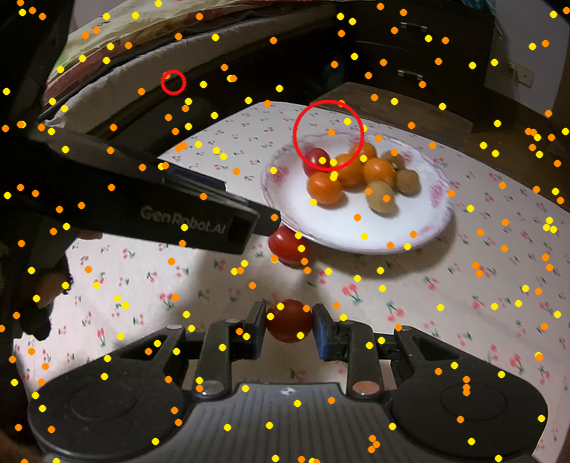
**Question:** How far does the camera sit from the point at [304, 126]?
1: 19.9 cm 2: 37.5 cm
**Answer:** 2: 37.5 cm

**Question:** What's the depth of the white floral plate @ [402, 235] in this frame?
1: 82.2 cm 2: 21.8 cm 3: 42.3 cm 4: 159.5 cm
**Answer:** 2: 21.8 cm

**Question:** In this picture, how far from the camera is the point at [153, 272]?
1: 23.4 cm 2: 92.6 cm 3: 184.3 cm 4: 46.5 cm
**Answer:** 1: 23.4 cm

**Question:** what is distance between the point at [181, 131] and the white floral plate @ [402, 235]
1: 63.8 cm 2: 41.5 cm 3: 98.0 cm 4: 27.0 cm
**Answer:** 2: 41.5 cm

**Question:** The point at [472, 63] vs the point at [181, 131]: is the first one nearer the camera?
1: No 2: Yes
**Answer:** 1: No

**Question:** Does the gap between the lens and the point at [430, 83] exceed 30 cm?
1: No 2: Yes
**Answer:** 2: Yes

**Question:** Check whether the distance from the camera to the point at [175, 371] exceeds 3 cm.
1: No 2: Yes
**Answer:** 2: Yes

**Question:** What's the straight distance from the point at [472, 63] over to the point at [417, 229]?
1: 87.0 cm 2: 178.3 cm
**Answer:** 1: 87.0 cm

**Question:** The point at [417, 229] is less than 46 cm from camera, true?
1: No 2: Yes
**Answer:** 2: Yes

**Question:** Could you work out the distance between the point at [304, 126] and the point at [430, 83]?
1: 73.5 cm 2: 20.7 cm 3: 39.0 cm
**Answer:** 1: 73.5 cm

